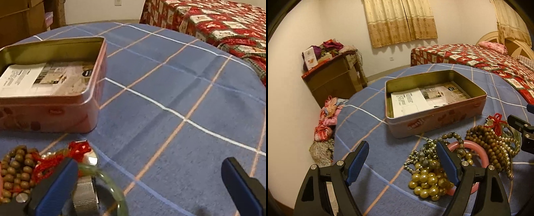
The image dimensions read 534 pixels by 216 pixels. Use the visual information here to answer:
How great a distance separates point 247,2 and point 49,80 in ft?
10.07

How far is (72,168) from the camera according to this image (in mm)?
101

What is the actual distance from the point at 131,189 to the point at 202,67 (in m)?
0.23

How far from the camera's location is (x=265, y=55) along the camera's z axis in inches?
13.87

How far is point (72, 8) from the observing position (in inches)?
77.76

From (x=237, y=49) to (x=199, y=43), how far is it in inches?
5.70

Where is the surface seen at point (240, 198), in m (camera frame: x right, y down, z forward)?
(0.055, 0.048, 0.074)

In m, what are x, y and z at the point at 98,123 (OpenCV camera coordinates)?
(-0.038, 0.018, 0.199)

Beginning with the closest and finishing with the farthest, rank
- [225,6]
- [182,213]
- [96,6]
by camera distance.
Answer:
[182,213]
[225,6]
[96,6]

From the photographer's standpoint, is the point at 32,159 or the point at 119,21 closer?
the point at 32,159

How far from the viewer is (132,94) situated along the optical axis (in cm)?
23.7

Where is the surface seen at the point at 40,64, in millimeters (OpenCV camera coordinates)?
(-169, -77, 295)

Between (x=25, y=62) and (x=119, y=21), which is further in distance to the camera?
(x=119, y=21)

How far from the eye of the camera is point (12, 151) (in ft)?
0.48

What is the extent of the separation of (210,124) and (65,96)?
156 millimetres

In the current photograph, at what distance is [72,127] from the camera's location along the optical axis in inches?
7.15

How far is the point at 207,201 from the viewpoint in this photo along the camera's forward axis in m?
0.13

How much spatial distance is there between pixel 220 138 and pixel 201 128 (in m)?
0.02

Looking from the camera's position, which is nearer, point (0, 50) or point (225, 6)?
point (0, 50)

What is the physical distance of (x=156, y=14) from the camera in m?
1.11

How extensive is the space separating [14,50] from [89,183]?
290mm

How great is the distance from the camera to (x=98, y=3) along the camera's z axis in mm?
2008

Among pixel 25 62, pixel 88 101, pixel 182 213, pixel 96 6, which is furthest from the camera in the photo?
pixel 96 6
